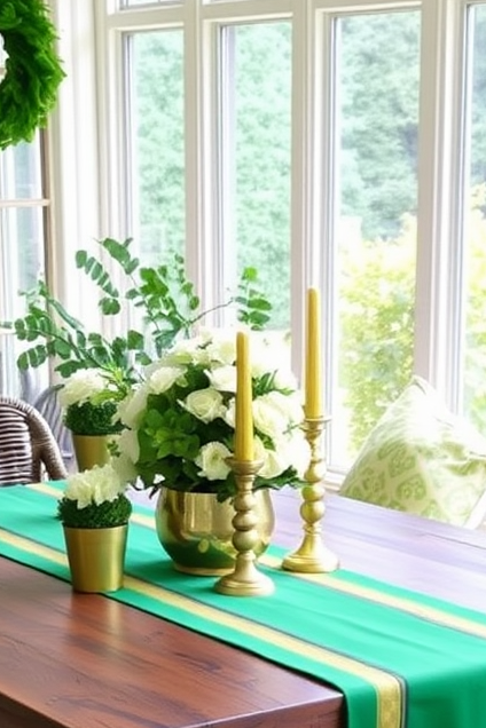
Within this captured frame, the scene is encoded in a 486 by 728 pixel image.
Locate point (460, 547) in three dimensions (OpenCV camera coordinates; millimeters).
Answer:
(356, 302, 2839)

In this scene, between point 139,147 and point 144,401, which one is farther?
point 139,147

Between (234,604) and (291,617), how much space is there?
0.11m

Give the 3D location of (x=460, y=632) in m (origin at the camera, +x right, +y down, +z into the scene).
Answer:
(0.29, 0.35, 2.27)

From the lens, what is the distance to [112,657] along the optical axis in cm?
221

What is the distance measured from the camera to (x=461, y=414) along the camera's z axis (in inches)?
192

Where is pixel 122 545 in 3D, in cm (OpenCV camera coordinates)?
(-18, 27, 256)

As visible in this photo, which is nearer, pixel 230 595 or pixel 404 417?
pixel 230 595

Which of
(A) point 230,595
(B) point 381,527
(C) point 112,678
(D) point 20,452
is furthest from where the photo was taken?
(D) point 20,452

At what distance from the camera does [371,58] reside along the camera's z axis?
5130 millimetres

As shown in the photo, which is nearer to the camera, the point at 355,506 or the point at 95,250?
the point at 355,506

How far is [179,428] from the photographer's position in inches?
97.7

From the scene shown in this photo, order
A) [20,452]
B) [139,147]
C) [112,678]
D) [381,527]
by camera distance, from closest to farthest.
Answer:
[112,678] < [381,527] < [20,452] < [139,147]

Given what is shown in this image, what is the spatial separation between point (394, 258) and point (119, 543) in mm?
2692

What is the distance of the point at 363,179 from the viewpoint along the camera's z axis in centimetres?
520

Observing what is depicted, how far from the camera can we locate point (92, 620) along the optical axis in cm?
239

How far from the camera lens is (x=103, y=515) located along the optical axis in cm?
251

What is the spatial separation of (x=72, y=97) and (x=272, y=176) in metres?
0.97

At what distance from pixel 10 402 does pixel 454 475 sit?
3.37ft

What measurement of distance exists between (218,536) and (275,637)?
34cm

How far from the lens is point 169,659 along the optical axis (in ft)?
7.17

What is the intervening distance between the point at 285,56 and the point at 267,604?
3.28 m

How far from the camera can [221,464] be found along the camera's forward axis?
247cm
